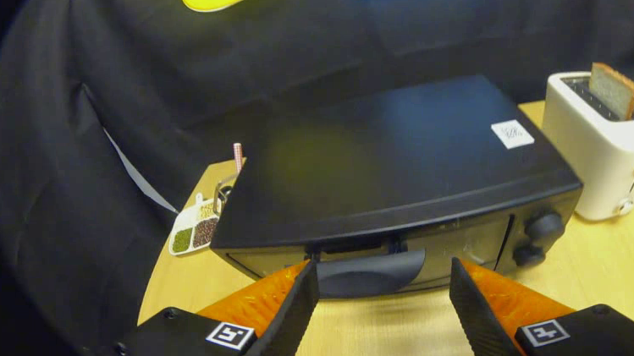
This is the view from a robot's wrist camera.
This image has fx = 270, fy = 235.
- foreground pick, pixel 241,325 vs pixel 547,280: pixel 241,325
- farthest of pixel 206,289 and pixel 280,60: pixel 280,60
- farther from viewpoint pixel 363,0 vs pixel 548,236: pixel 363,0
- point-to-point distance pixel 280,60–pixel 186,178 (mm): 574
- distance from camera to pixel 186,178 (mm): 880
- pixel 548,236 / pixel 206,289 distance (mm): 466
